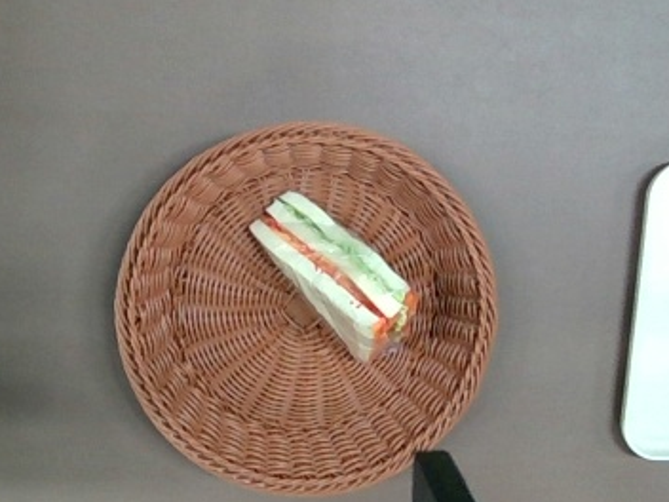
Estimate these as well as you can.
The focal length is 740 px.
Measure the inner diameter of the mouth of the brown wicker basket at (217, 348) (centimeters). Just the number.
27.3
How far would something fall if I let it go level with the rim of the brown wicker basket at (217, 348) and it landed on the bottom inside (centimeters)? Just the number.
4.3
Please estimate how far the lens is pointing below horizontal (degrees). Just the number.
78
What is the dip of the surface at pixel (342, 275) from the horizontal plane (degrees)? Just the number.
49
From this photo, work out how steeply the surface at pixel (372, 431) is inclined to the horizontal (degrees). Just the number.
48
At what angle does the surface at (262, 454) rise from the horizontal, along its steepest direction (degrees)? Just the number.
57
